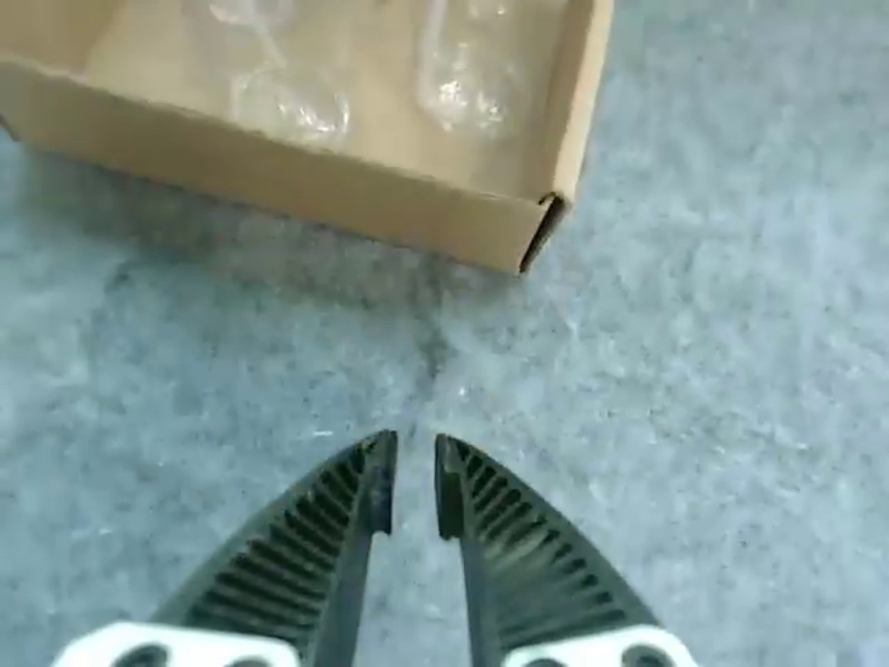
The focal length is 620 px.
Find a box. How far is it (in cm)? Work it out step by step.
Location: (347, 195)
Endpoints: (14, 136), (588, 136)
Apparent size = 588 − 14 = 574 px
Physical size ≈ 15.9 cm
Depth = focal length × physical size / apparent size = 620 × 15.9 / 574 = 17.2 cm
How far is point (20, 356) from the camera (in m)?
0.158
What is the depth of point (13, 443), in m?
0.151
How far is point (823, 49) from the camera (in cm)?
23.8
